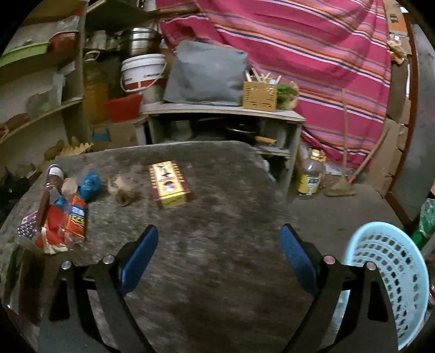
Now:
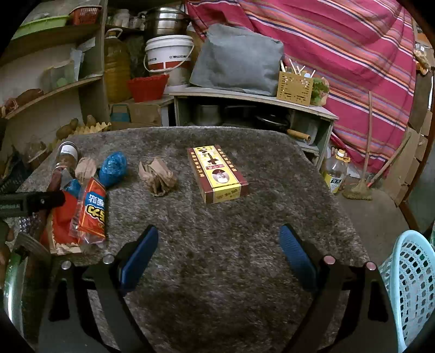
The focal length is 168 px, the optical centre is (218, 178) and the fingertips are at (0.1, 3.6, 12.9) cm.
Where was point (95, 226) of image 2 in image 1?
[77, 230]
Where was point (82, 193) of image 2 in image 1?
[67, 206]
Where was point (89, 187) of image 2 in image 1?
[72, 201]
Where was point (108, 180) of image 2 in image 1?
[87, 195]
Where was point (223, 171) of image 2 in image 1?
[172, 182]
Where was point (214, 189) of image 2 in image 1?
[162, 198]
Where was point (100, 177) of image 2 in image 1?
[81, 193]
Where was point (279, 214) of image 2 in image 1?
[215, 215]
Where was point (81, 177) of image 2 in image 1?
[66, 194]
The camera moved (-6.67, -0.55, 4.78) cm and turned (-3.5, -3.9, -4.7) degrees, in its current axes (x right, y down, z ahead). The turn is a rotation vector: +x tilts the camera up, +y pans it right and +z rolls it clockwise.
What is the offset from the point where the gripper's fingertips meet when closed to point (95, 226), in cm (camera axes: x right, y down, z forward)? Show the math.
Match in image 1: (77, 230)
Lens distortion: too large to triangulate
Depth by eye ≈ 14.8 cm
Right of the camera ≈ -14.1 cm
Down from the camera ≈ 5.5 cm
Offset = (right, down, depth) - fingertips = (-14.1, 5.5, 14.8) - (0.1, 3.6, 12.9) = (-14.2, 1.9, 1.9) cm
Between the fingers? no
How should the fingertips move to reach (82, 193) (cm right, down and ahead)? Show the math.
Match in image 1: (67, 206)
Lens distortion: too large to triangulate
Depth by eye ≈ 16.6 cm
Right of the camera ≈ -17.8 cm
Down from the camera ≈ 2.0 cm
Offset = (right, down, depth) - fingertips = (-17.8, 2.0, 16.6) - (0.1, 3.6, 12.9) = (-17.9, -1.6, 3.7) cm
Between the fingers? no
